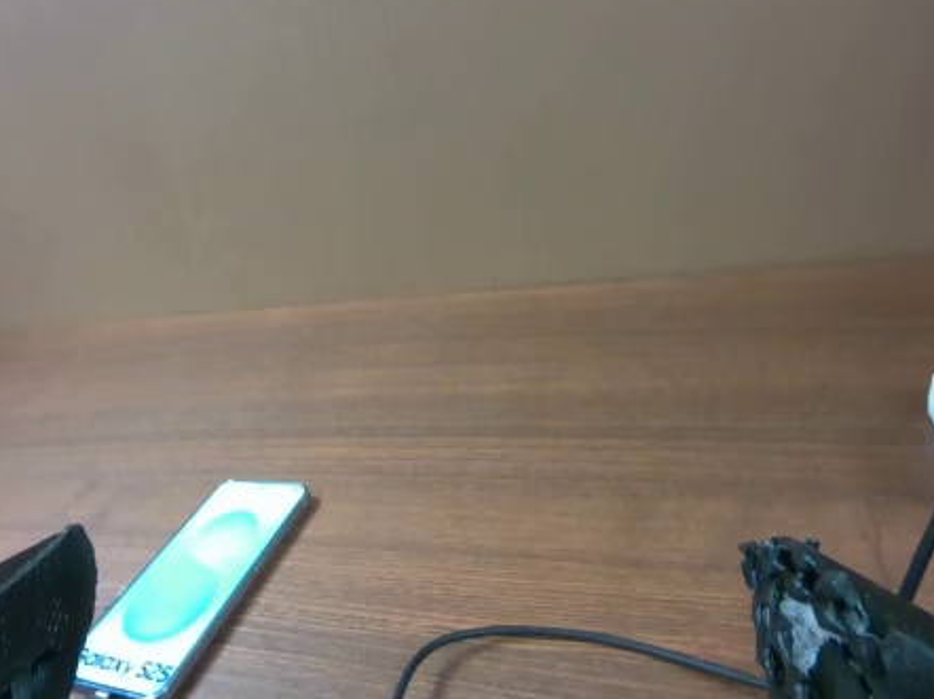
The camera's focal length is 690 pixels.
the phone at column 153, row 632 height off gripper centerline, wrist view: 8.4 inches down
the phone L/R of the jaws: left
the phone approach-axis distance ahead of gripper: 6.7 inches
